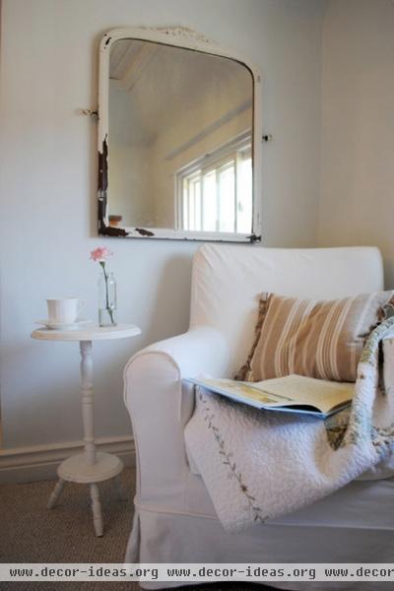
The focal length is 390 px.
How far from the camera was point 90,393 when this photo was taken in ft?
4.13

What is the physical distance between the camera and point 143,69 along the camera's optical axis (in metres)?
1.55

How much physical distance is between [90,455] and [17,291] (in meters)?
0.64

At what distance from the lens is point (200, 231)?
65.4 inches

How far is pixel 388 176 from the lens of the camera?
5.04 feet

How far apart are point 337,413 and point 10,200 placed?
128 centimetres

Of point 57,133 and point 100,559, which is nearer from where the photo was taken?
point 100,559

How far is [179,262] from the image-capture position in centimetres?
165

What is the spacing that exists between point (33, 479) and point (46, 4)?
1747mm

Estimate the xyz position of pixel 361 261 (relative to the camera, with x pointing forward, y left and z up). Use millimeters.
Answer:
(1482, -620, 128)

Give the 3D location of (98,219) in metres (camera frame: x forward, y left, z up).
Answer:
(1.50, 0.38, 0.29)

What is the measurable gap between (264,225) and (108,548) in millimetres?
1361

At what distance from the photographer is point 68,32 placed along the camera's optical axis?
4.77 feet

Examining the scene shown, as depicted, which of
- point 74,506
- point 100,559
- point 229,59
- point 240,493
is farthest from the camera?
point 229,59

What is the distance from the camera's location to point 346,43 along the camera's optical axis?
1.72 meters

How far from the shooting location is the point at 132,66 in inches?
60.4

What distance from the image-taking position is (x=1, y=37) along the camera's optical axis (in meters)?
1.38

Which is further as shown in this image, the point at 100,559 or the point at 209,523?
the point at 100,559

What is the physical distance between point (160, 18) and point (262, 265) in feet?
3.55

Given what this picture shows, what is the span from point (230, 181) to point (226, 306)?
60 cm

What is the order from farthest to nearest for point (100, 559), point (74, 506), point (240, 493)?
point (74, 506), point (100, 559), point (240, 493)

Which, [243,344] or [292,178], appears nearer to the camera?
[243,344]

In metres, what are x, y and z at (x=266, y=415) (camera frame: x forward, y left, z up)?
(0.82, -0.14, -0.25)
